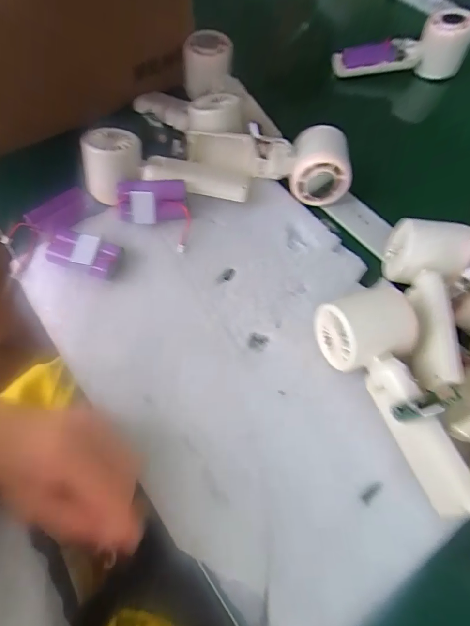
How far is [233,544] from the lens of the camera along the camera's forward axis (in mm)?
225

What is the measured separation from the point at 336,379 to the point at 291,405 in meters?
0.042

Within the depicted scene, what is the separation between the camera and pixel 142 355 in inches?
11.80

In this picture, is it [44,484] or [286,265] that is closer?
[44,484]

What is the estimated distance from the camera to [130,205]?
357 millimetres

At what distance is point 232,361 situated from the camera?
0.989ft

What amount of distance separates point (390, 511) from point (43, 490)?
22.8cm

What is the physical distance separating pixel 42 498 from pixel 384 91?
663 millimetres

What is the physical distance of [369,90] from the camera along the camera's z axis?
578 mm

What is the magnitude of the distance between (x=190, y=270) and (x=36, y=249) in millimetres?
150

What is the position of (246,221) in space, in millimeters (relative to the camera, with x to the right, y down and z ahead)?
(10, -89, 374)

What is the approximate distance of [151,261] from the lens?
1.140 ft

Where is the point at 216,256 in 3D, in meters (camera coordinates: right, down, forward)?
(-0.019, -0.052, 0.356)

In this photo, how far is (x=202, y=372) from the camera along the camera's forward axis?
0.294 metres

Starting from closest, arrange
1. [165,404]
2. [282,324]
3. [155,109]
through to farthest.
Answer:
[165,404] < [282,324] < [155,109]

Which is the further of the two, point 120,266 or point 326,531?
point 120,266

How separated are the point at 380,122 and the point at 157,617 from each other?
69.9cm

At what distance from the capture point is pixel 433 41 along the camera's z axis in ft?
1.806

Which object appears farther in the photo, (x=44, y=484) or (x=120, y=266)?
(x=120, y=266)

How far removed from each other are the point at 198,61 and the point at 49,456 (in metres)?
0.466

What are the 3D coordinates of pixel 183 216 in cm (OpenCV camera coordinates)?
(-5.3, -9.5, 37.1)

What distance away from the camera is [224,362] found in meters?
0.300

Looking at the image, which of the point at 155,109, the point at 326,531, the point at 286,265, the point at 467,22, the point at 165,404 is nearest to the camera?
the point at 326,531
